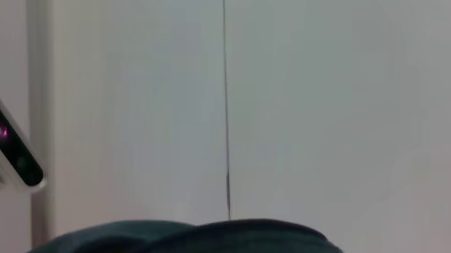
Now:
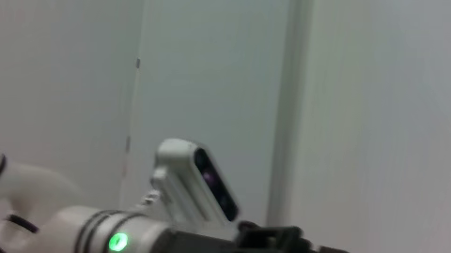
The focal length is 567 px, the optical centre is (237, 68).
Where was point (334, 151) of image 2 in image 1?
[83, 86]
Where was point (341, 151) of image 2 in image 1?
[90, 85]
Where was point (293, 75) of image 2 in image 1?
[38, 16]
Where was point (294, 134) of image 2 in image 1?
[46, 76]
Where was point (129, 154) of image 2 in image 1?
out of view
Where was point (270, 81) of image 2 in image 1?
[15, 25]
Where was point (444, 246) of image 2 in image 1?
[177, 153]
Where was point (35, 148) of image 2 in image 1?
out of view
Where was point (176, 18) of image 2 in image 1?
out of view
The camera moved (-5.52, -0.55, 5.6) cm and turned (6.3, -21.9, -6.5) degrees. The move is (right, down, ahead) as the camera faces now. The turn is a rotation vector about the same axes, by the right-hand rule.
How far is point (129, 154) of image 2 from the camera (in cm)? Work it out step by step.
Same point in image 1: out of view, so can't triangulate
Estimated depth: about 137.4 cm
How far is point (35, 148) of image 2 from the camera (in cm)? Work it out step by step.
Same point in image 1: out of view, so can't triangulate
Estimated depth: about 139.0 cm
